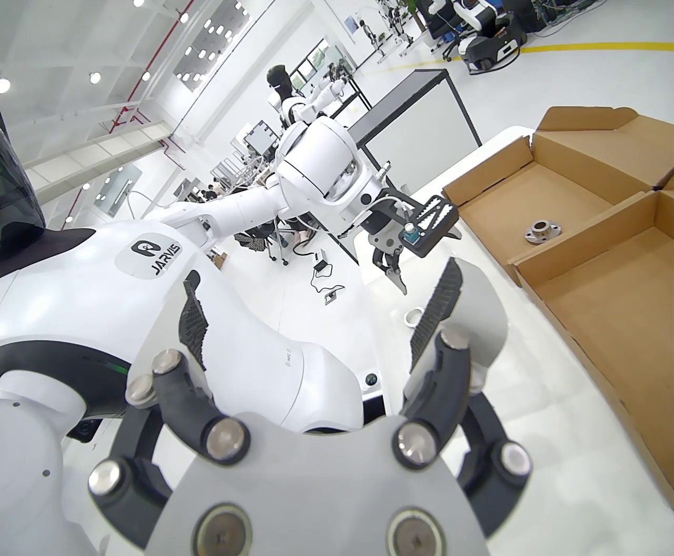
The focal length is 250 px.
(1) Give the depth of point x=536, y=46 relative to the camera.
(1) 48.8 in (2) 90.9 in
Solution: 2
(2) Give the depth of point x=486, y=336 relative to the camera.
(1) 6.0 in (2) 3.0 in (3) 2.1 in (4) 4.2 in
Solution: 2
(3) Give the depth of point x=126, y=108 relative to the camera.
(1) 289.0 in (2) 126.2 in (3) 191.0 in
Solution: 3
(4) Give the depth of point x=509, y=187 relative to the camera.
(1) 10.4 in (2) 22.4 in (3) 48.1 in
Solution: 2
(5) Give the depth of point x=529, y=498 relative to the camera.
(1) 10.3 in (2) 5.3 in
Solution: 1
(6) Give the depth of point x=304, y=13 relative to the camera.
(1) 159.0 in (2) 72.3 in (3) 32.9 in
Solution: 1
